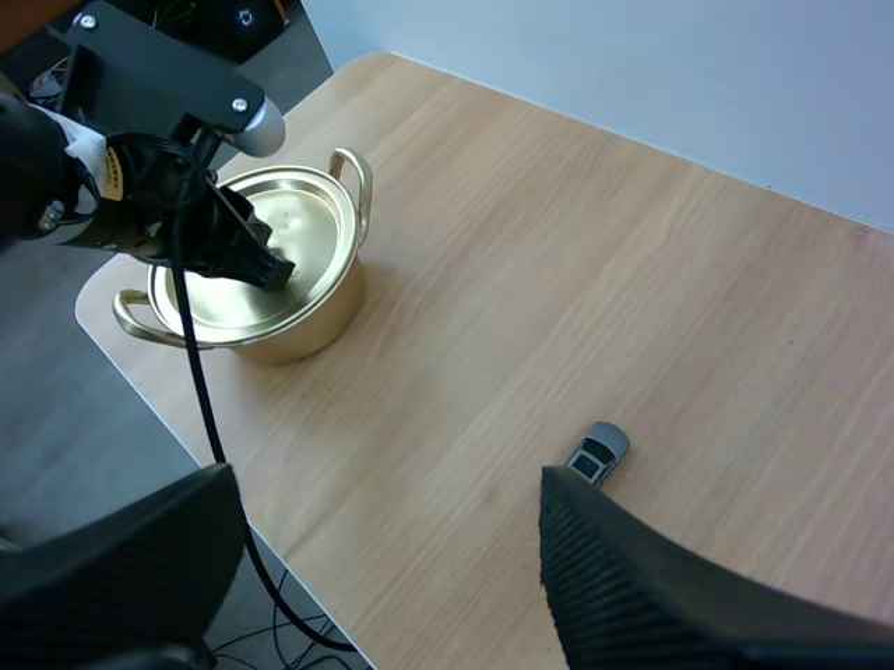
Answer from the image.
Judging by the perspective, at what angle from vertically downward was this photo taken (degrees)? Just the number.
33
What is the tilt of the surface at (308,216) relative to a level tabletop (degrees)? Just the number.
5
